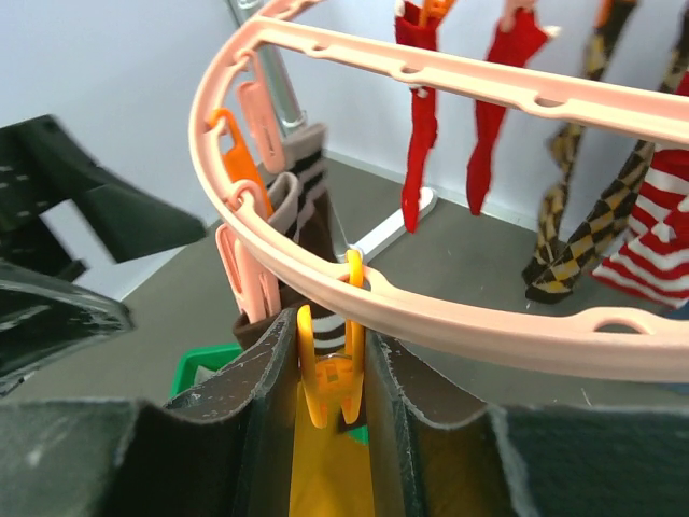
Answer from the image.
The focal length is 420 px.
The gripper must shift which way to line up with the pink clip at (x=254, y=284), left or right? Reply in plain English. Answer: In this image, the pink clip at (x=254, y=284) sits on the gripper's left.
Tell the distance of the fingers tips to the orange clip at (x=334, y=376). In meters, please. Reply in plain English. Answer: The distance from the fingertips to the orange clip at (x=334, y=376) is 0.022 meters.
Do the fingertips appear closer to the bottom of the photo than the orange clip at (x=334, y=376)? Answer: No.
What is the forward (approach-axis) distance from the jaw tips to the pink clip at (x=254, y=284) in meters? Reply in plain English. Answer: The forward distance from the fingertips along the approach axis to the pink clip at (x=254, y=284) is 0.024 meters.
